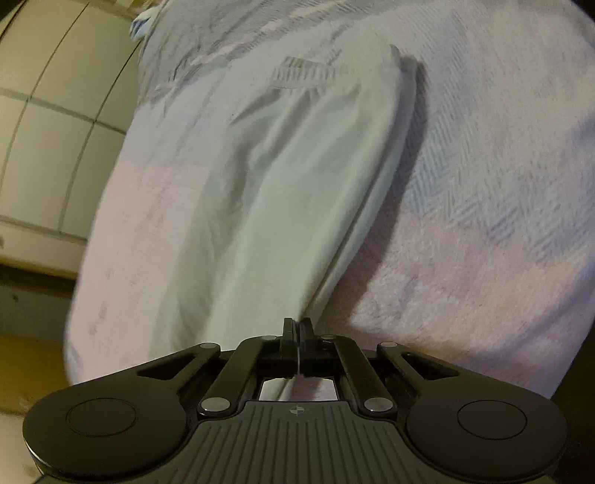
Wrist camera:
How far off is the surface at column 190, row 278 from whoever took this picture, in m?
0.251

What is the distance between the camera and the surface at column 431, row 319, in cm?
13.8

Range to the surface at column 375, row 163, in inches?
6.4

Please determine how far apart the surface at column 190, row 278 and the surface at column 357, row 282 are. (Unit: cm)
15.9

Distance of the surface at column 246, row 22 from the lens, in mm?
410

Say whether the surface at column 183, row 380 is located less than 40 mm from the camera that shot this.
no

